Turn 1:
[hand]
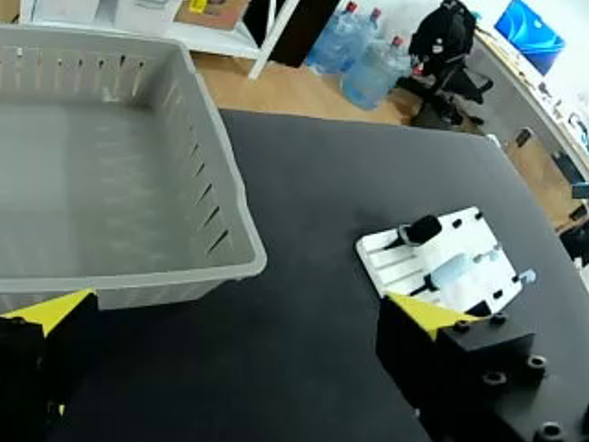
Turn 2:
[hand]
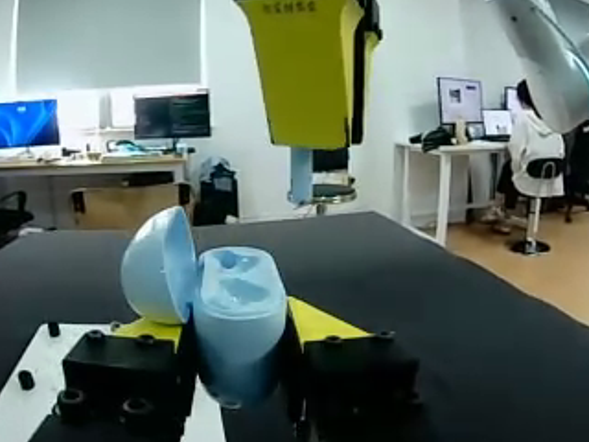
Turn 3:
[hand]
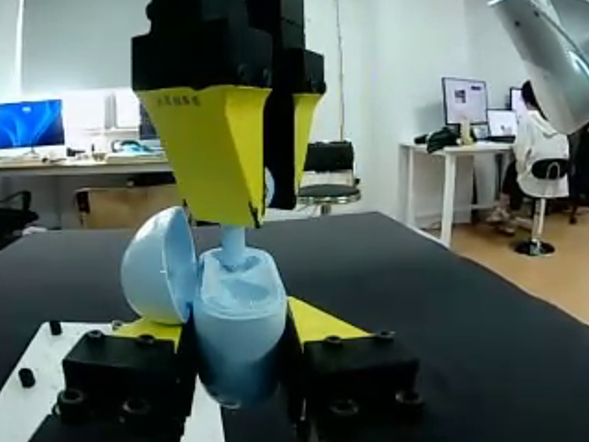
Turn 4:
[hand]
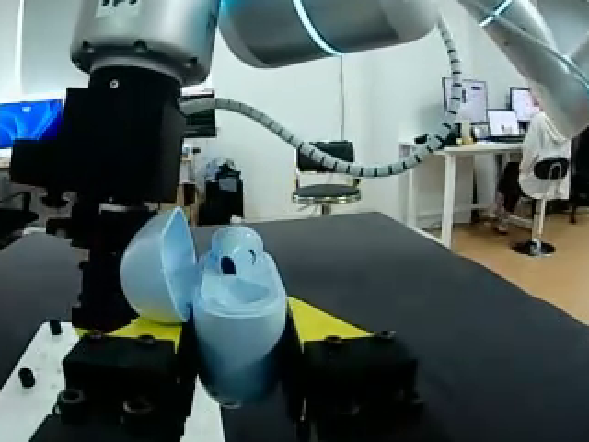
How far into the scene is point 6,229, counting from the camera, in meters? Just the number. 1.79
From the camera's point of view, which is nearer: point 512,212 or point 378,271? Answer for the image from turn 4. point 378,271
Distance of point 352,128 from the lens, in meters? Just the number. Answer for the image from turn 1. 0.55
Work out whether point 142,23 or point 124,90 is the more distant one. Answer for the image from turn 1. point 142,23
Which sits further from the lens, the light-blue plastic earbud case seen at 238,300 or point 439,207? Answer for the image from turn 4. point 439,207
